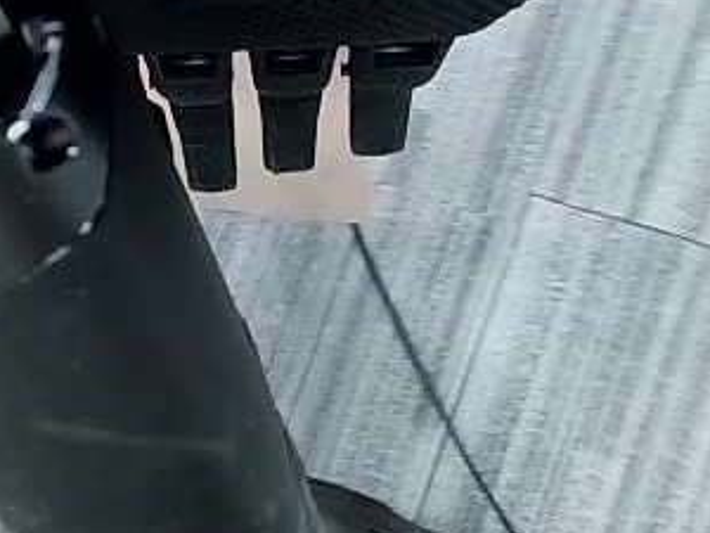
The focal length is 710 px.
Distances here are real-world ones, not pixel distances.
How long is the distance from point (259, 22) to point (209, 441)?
0.053m

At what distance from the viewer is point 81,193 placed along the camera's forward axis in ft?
0.213

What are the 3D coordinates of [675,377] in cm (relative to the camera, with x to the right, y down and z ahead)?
(22.2, 7.8, 58.0)

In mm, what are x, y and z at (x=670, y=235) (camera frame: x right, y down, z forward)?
(220, -24, 577)

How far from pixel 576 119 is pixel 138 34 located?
548 mm

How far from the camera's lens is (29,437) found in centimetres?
8.0

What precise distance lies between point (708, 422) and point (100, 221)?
59.0 centimetres

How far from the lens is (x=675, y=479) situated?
57.9cm

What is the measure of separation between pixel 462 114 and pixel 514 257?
11.7 cm

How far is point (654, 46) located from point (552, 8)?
7.7cm

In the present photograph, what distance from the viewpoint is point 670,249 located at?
0.577 m

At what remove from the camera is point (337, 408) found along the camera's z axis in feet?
1.865

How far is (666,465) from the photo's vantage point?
579mm

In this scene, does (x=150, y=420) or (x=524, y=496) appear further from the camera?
(x=524, y=496)

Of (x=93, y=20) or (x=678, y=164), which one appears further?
(x=678, y=164)

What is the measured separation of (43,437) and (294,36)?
56mm

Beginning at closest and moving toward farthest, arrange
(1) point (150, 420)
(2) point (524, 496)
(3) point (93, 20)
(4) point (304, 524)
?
(3) point (93, 20)
(1) point (150, 420)
(4) point (304, 524)
(2) point (524, 496)

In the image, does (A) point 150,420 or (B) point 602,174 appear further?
(B) point 602,174

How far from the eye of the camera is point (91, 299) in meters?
0.071

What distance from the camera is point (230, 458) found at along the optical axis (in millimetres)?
97

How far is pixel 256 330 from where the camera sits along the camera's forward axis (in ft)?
1.886

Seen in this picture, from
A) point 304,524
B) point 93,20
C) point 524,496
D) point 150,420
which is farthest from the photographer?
point 524,496

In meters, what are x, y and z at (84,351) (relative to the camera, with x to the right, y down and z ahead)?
(-0.029, 0.009, 0.074)
